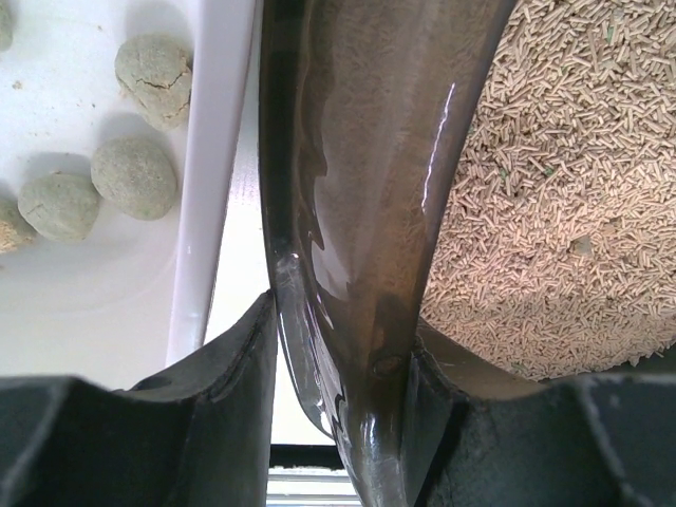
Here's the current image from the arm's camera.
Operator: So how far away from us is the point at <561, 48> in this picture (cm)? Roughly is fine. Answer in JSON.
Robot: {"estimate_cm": 15}
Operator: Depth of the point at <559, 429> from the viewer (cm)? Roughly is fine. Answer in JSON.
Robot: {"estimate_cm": 3}
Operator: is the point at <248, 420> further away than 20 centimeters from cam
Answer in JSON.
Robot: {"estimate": false}
